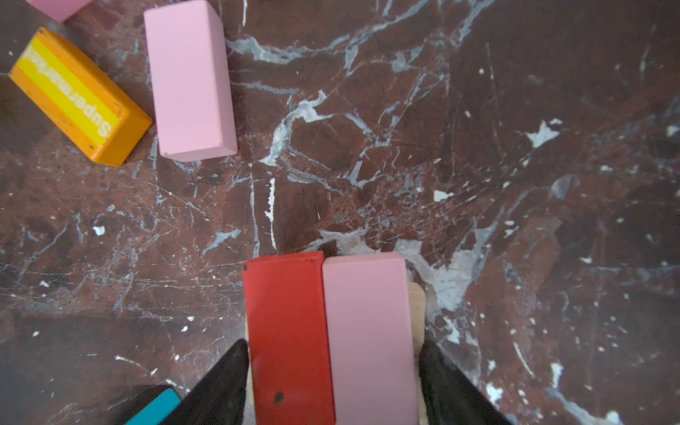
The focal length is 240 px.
Q: Should the TCP slide left or right to align with the pink block at pixel column 367, row 331?
A: right
Q: Tell the distance of the fingers tips to the red block at pixel column 287, row 331. (in centimetres) Roughly is fine.
A: approx. 2 centimeters
